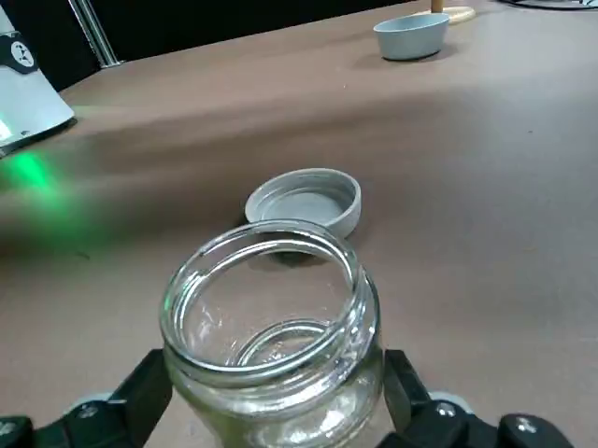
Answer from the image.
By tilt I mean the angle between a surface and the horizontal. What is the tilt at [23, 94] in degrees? Approximately 86°.
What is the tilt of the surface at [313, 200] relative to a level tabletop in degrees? Approximately 8°.
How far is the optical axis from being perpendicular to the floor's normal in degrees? Approximately 35°.
